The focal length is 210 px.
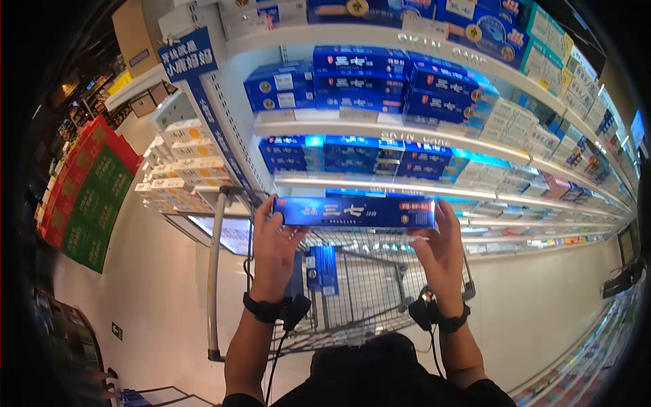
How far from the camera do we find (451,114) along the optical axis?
16.61 inches

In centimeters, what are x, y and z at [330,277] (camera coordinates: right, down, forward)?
(-2.2, 28.2, 85.8)

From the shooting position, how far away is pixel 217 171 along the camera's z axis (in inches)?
21.59

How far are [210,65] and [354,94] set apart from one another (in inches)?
13.65

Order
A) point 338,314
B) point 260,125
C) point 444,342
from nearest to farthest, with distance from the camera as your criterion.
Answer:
point 444,342, point 260,125, point 338,314

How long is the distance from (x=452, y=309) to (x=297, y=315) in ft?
0.808

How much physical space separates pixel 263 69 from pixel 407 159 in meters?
0.504

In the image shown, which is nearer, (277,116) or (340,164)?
(277,116)

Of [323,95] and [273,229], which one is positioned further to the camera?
[323,95]

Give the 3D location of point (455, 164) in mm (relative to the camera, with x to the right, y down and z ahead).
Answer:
(391, -151, 586)

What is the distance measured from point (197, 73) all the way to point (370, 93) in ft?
1.332

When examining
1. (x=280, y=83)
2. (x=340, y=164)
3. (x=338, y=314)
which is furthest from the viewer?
(x=338, y=314)

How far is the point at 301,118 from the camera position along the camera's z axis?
503 millimetres

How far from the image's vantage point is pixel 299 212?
290 millimetres

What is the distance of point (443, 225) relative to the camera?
0.271 metres

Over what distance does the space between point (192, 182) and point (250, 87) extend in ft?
1.301

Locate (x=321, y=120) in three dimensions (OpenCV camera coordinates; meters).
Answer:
(-0.035, -0.230, 0.497)

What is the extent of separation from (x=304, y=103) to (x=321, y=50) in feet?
0.505

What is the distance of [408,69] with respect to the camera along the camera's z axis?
15.52 inches

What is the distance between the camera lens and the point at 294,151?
603mm

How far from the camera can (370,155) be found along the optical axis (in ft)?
1.914

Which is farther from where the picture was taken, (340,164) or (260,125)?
(340,164)

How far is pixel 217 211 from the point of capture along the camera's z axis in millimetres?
528
